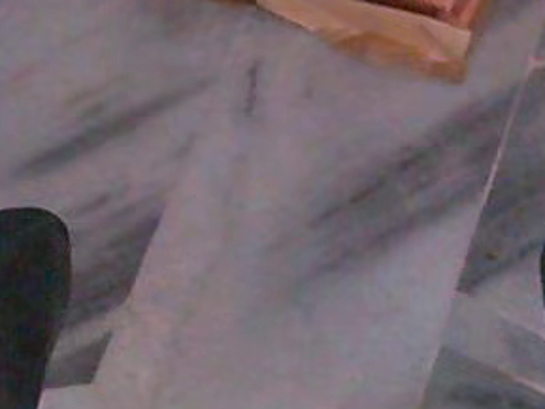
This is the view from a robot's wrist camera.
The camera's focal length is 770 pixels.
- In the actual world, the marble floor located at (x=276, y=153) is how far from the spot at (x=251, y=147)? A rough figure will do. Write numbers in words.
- One inch.
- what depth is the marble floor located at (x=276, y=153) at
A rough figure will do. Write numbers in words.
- Thirty-one inches.
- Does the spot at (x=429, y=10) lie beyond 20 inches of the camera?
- Yes.
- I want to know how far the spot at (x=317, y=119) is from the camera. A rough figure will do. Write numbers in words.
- Thirty-one inches.
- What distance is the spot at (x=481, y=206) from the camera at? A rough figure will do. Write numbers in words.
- Twenty-nine inches.
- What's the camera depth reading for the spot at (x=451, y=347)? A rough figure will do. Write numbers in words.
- Twenty-eight inches.
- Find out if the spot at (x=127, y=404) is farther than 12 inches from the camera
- Yes.
